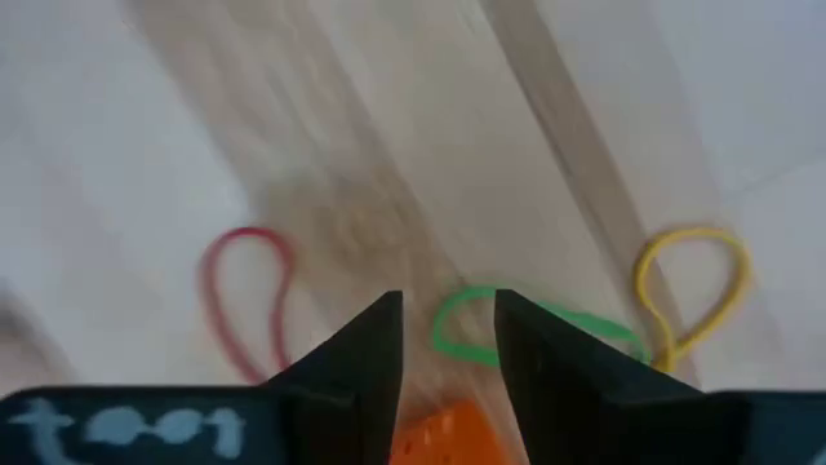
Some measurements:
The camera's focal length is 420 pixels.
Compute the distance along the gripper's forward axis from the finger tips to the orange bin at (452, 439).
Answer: 1.2 cm
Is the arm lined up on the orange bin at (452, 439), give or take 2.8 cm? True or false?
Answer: False
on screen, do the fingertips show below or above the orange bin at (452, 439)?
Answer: Above
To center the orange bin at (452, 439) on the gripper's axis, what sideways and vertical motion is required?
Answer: Right by 0.2 cm, down by 5.6 cm
